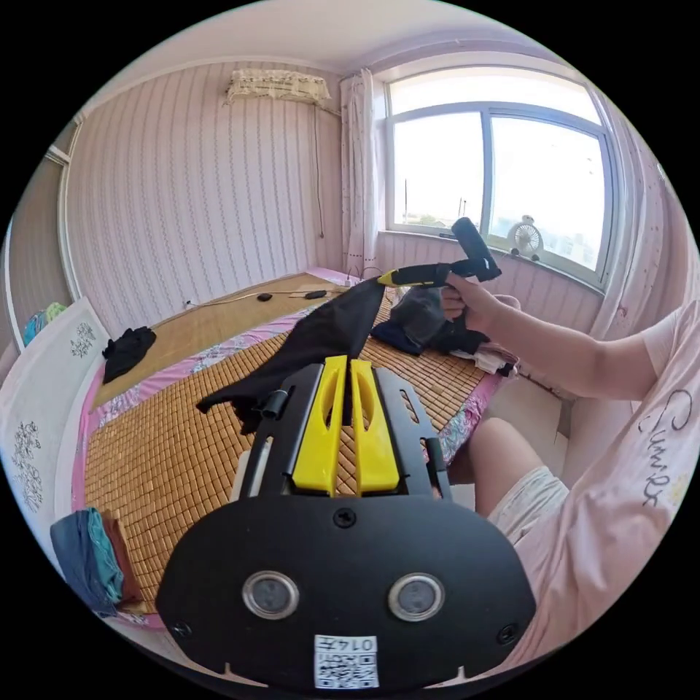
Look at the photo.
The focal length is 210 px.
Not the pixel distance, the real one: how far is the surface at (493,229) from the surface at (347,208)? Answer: 1.45 m.
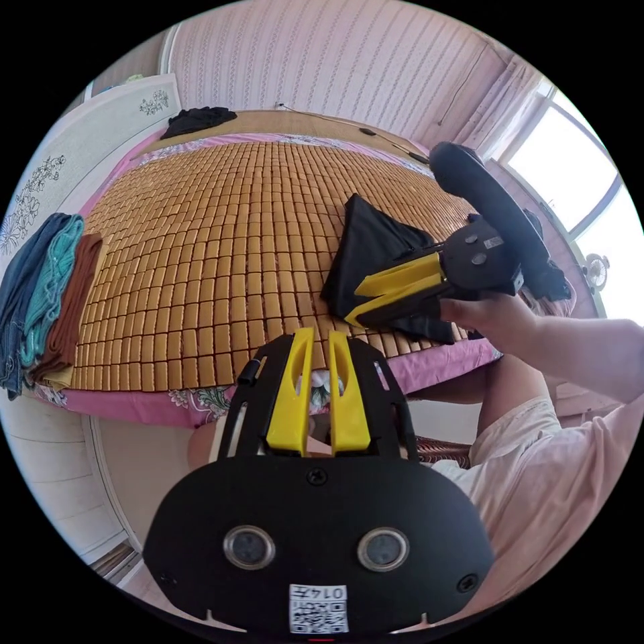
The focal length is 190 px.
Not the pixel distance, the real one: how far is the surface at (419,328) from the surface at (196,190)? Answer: 0.59 m.
